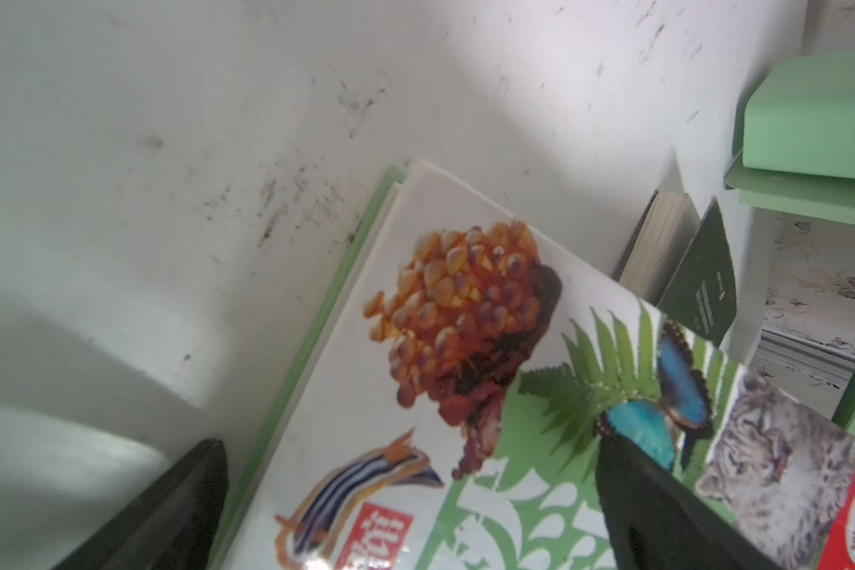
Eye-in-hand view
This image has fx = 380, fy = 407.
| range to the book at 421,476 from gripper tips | 0.4 cm. |
